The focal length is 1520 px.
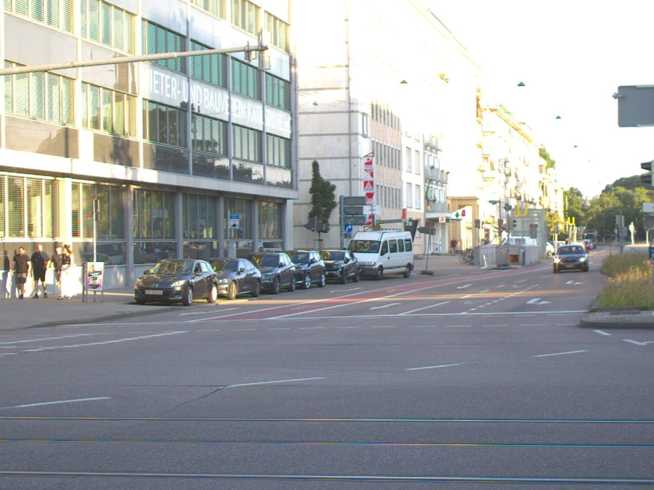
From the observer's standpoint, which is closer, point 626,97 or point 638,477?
point 638,477

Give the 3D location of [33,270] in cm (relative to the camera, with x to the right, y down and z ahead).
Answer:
(-963, 83, 4996)

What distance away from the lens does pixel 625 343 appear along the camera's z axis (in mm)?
22583

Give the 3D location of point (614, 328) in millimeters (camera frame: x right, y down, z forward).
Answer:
(5088, 1467, 26831)

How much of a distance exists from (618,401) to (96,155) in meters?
43.4

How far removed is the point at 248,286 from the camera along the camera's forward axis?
53929 millimetres

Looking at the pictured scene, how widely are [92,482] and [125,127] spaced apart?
50290 mm

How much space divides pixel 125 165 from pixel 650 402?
150ft

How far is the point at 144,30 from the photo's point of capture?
61.4 meters

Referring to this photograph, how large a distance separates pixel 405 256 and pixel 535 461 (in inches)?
2646

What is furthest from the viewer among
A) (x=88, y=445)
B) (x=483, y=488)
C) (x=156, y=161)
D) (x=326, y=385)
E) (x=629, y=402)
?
(x=156, y=161)

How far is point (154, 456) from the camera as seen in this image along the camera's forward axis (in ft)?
34.7

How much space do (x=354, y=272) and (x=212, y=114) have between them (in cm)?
978

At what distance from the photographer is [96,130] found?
55454 mm

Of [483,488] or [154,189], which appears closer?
[483,488]

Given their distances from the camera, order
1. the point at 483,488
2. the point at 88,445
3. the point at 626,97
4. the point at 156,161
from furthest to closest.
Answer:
the point at 156,161
the point at 626,97
the point at 88,445
the point at 483,488

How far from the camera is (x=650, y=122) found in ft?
102

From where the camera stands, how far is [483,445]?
1115 cm

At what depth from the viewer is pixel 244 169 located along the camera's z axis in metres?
75.1

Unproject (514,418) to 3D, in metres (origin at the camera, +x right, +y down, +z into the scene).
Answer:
(1.55, 1.44, 12.59)

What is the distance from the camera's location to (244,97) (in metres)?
75.2

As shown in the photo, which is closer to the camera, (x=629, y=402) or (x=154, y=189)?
(x=629, y=402)

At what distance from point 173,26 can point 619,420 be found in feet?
179
